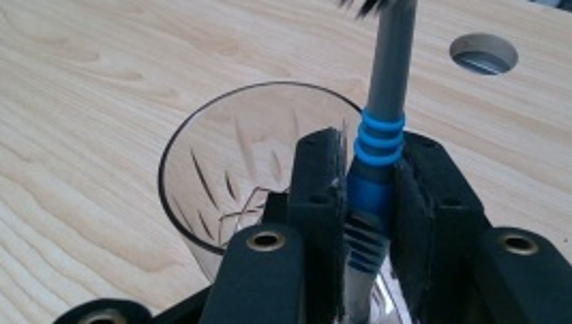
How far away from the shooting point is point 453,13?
368mm

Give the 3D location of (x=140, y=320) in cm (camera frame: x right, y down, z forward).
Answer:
(-1.9, 2.1, 6.2)

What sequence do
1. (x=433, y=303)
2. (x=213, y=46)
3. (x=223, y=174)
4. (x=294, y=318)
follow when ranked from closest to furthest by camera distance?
(x=294, y=318) < (x=433, y=303) < (x=223, y=174) < (x=213, y=46)

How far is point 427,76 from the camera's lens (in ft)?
1.064

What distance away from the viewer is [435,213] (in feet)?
0.241

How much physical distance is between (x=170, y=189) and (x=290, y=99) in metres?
0.058

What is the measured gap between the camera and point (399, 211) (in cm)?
9.1

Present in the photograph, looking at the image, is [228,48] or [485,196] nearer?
[485,196]

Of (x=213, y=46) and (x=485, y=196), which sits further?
(x=213, y=46)

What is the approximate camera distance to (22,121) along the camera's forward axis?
340 millimetres

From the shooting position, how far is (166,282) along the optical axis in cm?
24.8

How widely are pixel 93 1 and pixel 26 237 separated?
0.806 feet

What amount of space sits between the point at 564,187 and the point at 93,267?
266 millimetres

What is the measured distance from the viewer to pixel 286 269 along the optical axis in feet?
0.219

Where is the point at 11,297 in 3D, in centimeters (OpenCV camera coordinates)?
(-14.1, 7.0, 25.4)

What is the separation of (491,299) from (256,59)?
12.29 inches

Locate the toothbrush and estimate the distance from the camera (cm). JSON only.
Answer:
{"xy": [378, 144], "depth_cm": 8.9}

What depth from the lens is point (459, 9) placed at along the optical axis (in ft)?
1.215

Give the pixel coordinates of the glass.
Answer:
[249,164]
